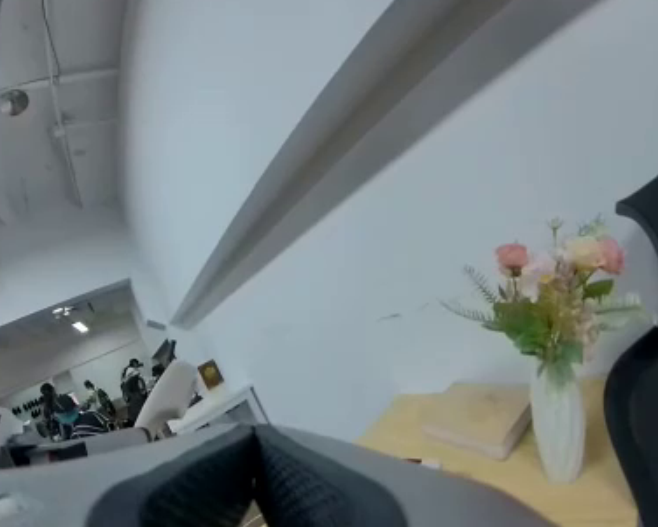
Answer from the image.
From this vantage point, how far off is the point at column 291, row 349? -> about 1.171 m
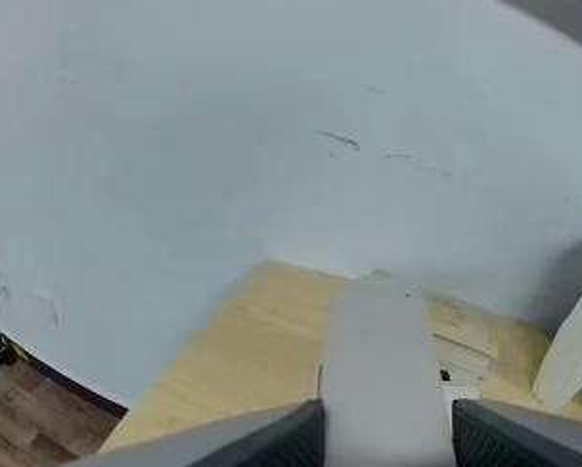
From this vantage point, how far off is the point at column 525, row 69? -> about 0.373 m
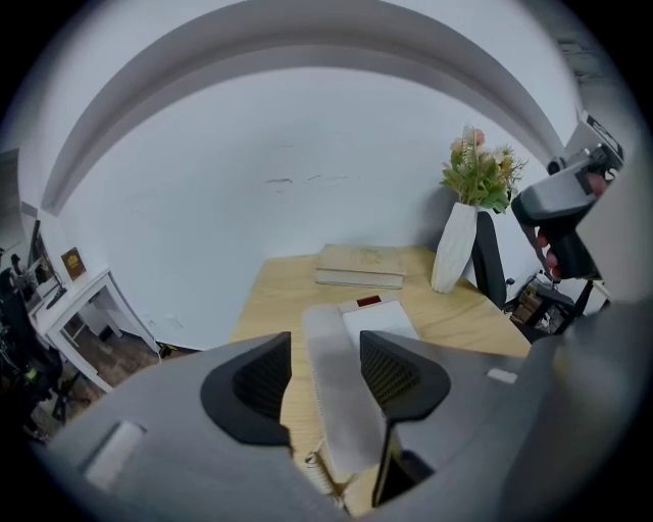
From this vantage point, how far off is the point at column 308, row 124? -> about 0.353 m
